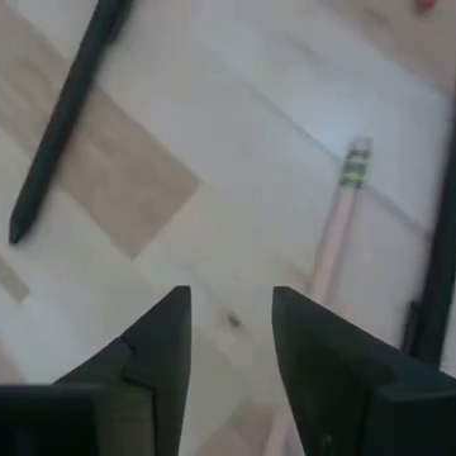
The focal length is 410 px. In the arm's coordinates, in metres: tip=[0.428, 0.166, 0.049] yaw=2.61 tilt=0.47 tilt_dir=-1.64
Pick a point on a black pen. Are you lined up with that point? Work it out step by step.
Black pen: at (113, 19)
Spot straight below the gripper: (252, 285)
Error right in the image ≈ -0.061 m
Error up in the image ≈ 0.117 m
Image right, in the arm's axes = (cos(yaw), sin(yaw)) = (cos(2.61), sin(2.61)) = (-0.862, 0.507)
Image up, in the arm's axes = (-sin(yaw), cos(yaw)) = (-0.507, -0.862)
Move = error right · image right + error up · image up = -0.061 · (-0.862, 0.507) + 0.117 · (-0.507, -0.862) = (-0.007, -0.132) m
Goal = tip + move = (0.428, 0.166) + (-0.007, -0.132) = (0.421, 0.034) m
Distance to move = √((-0.007)² + (-0.132)²) = 0.132 m
Lined up (within 0.02 m)? 0.132 ≥ 0.02, so no
